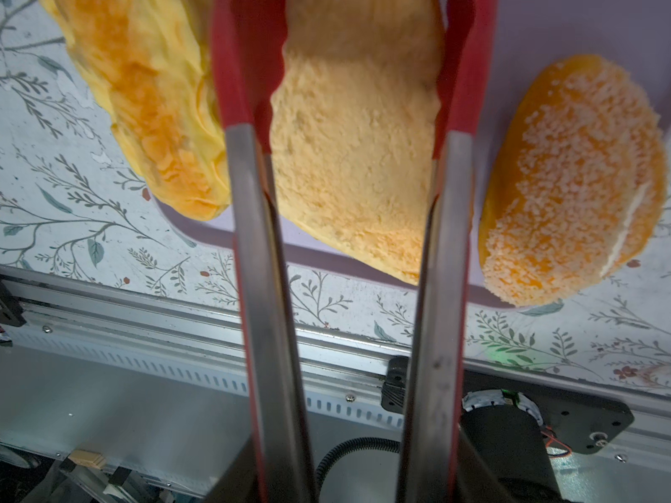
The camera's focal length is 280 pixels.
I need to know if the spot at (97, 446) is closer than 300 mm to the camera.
no
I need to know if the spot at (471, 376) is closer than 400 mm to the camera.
yes
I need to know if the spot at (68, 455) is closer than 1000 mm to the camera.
yes
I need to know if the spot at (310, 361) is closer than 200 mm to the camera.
no
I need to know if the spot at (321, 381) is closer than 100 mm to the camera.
no
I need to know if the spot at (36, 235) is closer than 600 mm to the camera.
yes
